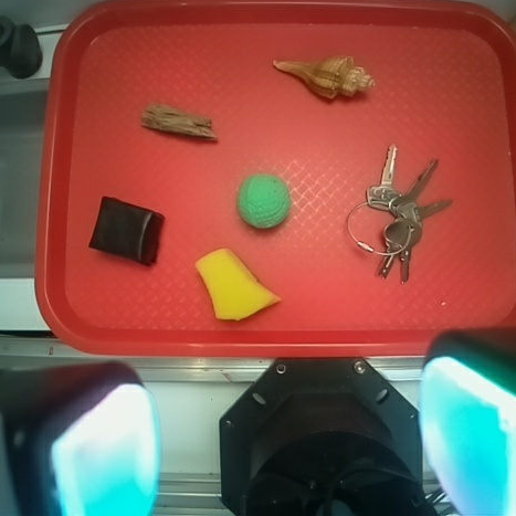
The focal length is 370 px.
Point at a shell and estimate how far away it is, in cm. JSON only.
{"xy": [332, 76], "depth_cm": 28.8}
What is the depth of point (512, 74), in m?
0.29
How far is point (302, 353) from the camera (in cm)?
27.0
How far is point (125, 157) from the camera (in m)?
0.29
